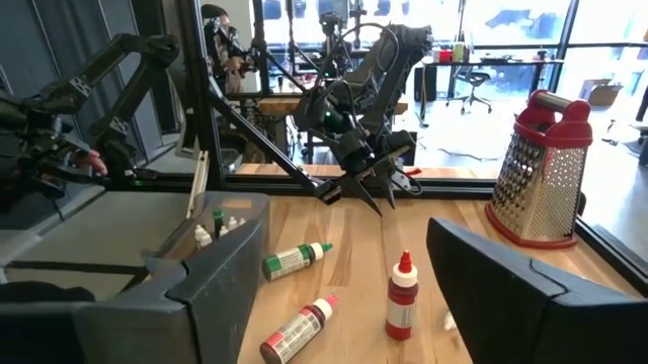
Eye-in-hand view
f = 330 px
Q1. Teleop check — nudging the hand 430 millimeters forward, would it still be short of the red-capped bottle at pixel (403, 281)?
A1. no

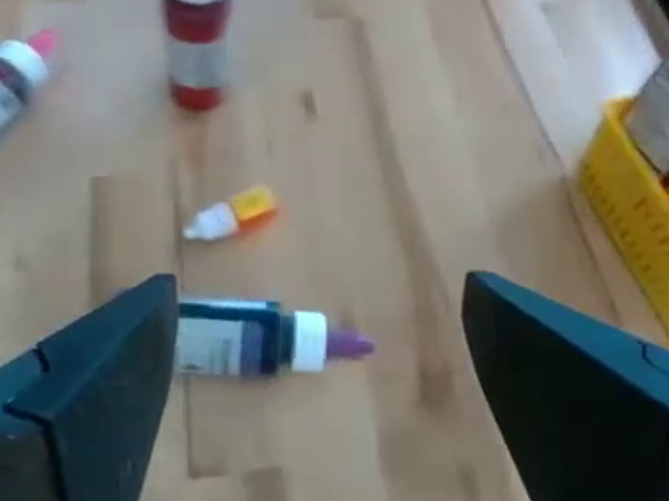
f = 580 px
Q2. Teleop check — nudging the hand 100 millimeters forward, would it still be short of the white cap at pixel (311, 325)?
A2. yes

